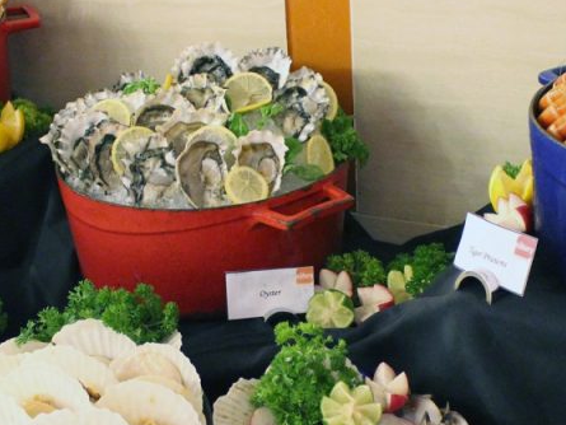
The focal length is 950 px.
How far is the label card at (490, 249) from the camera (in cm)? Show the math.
Edges: (458, 245), (531, 268)
True span: about 9.2 cm
Apparent span = sqrt((531 - 458)^2 + (268 - 245)^2) = 77 px
Depth = focal length * true span / apparent span = 950 * 9.2 / 77 = 113.5 cm
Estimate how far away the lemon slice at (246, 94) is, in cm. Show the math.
Edges: (225, 92), (273, 92)
True span: about 7.3 cm
Apparent span = 273 - 225 = 48 px
Depth = focal length * true span / apparent span = 950 * 7.3 / 48 = 144.5 cm
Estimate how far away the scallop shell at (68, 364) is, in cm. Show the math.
Edges: (25, 350), (99, 398)
True span: about 10.5 cm
Apparent span = sqrt((99 - 25)^2 + (398 - 350)^2) = 88 px
Depth = focal length * true span / apparent span = 950 * 10.5 / 88 = 113.4 cm
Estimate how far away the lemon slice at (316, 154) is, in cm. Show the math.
Edges: (320, 133), (320, 174)
True span: about 6.0 cm
Apparent span = 174 - 133 = 41 px
Depth = focal length * true span / apparent span = 950 * 6.0 / 41 = 139.0 cm
